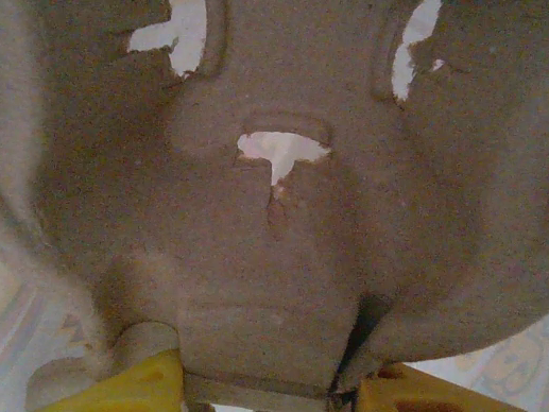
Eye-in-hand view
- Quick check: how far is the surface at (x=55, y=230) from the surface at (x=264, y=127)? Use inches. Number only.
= 2.0
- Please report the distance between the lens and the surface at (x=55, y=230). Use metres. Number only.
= 0.074
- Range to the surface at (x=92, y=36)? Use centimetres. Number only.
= 6.7
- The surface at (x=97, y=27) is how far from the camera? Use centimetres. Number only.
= 6.7
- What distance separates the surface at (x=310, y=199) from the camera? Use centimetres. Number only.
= 8.9
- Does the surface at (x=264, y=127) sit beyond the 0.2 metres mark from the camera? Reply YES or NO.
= NO
